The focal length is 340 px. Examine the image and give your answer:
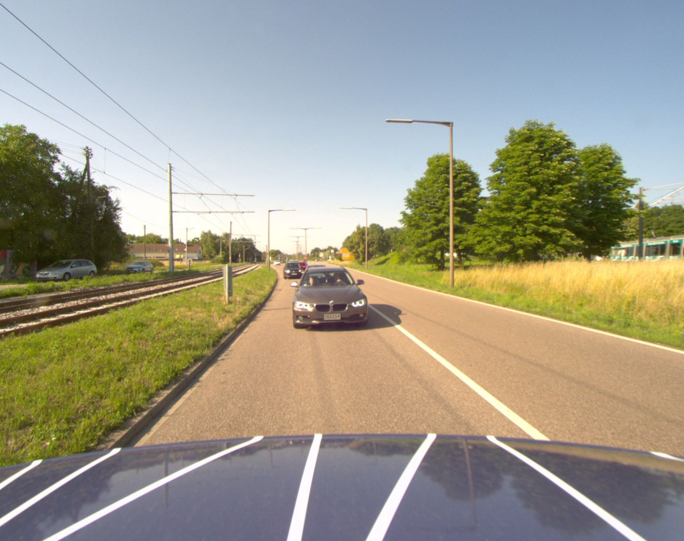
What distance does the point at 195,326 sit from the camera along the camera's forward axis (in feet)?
23.7

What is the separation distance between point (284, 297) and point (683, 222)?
235 ft

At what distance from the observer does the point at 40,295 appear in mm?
13373

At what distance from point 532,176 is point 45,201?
36797mm

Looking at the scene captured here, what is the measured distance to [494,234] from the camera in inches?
1040

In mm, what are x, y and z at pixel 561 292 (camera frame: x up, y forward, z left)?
(-715, 11309, -6956)

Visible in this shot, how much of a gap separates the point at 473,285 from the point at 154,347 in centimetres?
1648

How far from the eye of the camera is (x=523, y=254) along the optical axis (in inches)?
933

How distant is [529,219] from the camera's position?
76.0ft

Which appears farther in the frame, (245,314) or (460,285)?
(460,285)

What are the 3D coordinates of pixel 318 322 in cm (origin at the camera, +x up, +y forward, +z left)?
(-119, 764, 56)

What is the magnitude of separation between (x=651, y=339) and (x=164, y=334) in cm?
920

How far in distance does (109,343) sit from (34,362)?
117cm

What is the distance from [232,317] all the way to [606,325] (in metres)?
8.93

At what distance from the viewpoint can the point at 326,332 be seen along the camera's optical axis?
8.14 meters

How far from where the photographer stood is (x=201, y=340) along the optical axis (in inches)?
249

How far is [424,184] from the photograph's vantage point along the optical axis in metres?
31.7

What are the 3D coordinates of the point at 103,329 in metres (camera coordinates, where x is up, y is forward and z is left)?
(-1.10, 5.95, 4.45)

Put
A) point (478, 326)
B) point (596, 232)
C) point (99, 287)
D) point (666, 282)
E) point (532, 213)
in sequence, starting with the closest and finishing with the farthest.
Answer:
point (478, 326)
point (666, 282)
point (99, 287)
point (532, 213)
point (596, 232)

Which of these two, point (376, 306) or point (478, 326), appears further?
point (376, 306)

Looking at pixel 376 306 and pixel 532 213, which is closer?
pixel 376 306

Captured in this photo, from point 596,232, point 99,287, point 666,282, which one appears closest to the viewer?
point 666,282

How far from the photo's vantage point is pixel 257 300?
43.9 feet
